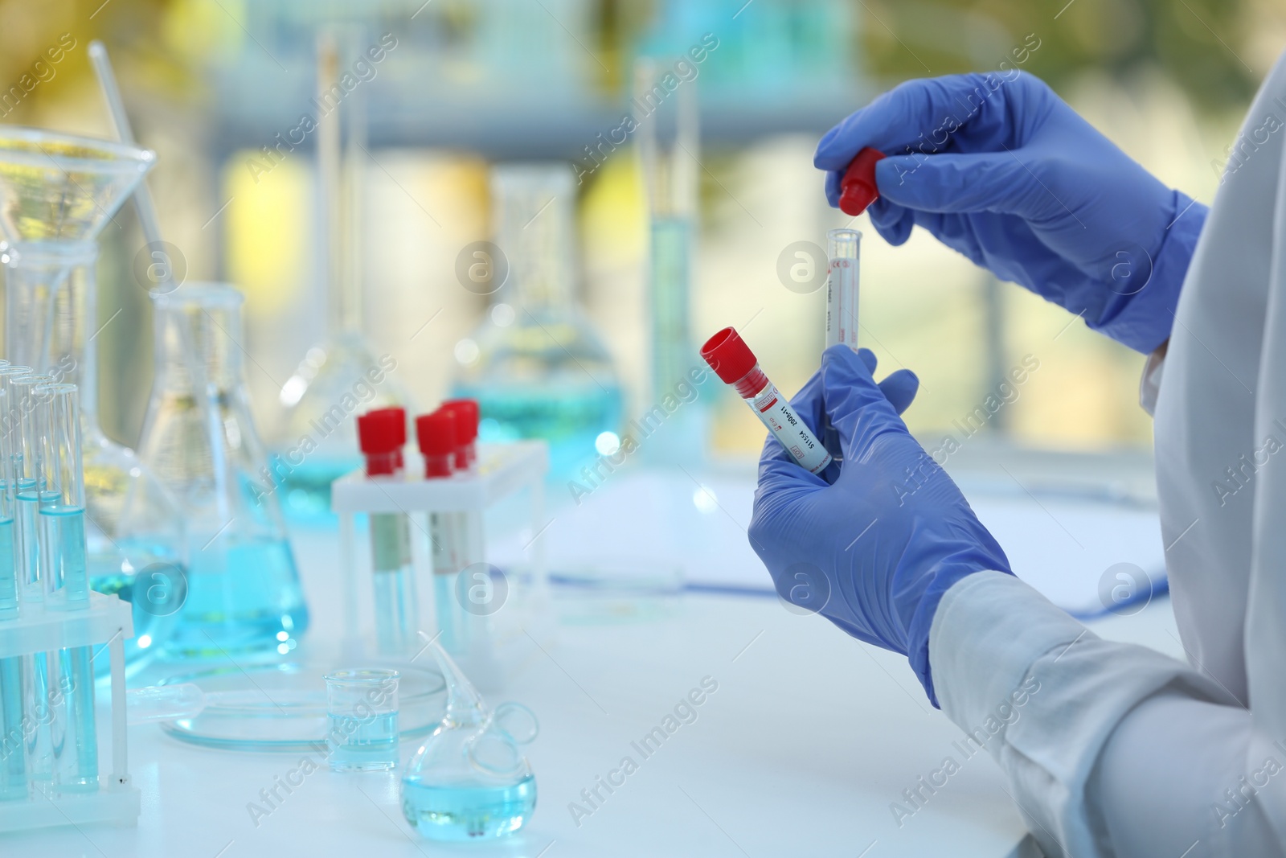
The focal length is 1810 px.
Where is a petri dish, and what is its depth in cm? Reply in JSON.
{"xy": [292, 707], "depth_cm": 71.1}
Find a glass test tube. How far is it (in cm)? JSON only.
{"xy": [29, 578], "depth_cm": 63.0}
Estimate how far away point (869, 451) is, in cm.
70.0
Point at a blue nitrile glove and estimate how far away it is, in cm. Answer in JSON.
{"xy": [1025, 199], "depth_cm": 80.6}
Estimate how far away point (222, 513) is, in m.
0.80
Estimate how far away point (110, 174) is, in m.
0.73
